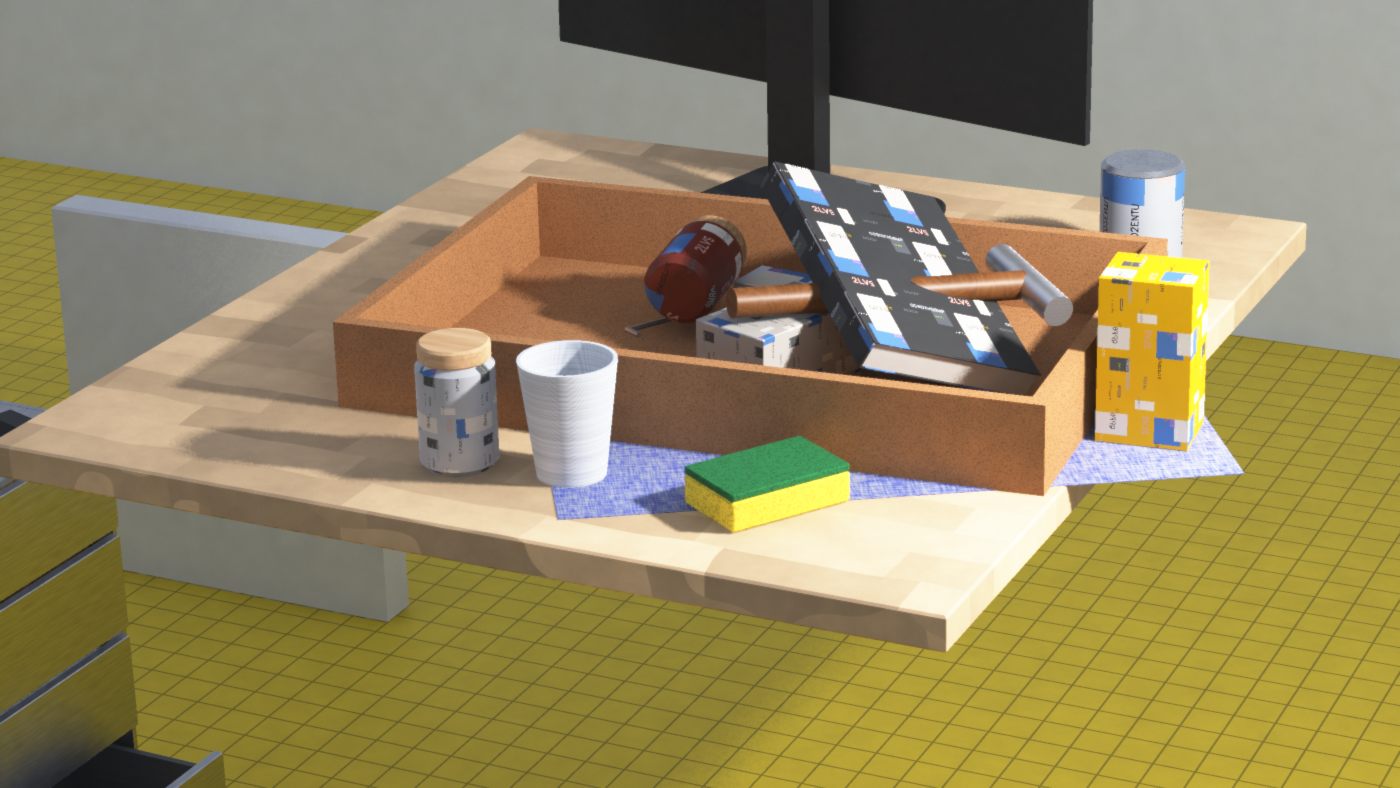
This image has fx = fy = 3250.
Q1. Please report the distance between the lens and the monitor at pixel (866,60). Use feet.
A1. 9.9 ft.

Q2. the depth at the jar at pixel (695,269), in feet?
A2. 9.1 ft.

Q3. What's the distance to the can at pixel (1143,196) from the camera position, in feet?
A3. 9.4 ft.

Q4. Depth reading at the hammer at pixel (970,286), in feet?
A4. 8.8 ft.

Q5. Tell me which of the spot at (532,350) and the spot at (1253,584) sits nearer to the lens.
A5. The spot at (532,350).

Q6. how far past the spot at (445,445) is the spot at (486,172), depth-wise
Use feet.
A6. 2.4 ft.

